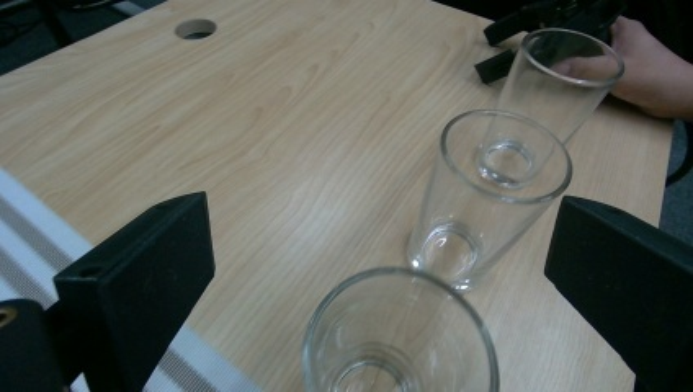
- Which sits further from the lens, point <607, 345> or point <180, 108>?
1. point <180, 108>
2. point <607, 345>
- 1
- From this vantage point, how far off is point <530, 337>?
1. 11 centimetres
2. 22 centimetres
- 2
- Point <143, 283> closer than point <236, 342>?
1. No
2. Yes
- 2
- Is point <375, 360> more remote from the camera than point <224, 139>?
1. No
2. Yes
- 1
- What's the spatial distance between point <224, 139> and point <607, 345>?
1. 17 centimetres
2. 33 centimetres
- 2
